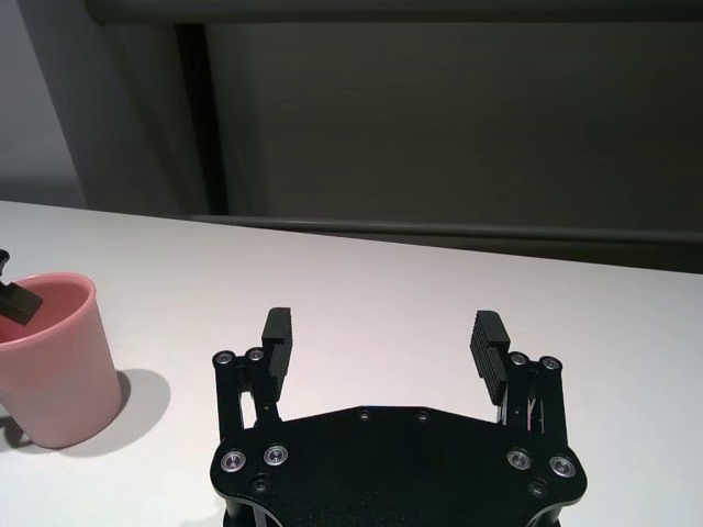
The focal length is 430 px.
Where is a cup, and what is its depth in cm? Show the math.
Position in the image: (59, 387)
Edges: (31, 276), (72, 444)
Span in pixels = sqrt((72 - 31)**2 + (444 - 276)**2) = 173 px
Physical span ~ 10.0 cm
Depth = focal length * physical span / span in pixels = 430 * 10.0 / 173 = 24.9 cm
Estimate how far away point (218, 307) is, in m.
0.368
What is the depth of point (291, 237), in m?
0.477
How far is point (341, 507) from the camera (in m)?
0.092
